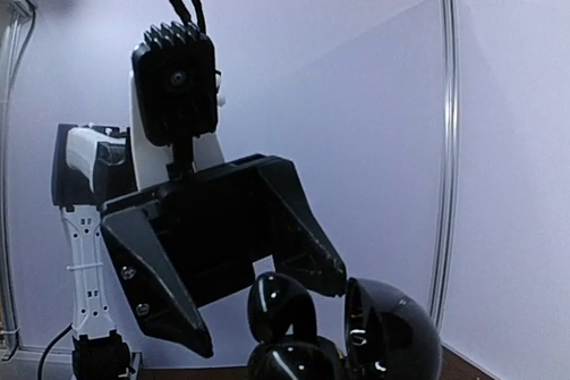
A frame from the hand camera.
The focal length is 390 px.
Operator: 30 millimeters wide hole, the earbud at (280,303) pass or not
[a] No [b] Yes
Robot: b
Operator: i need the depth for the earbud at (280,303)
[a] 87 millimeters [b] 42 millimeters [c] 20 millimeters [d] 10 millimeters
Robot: a
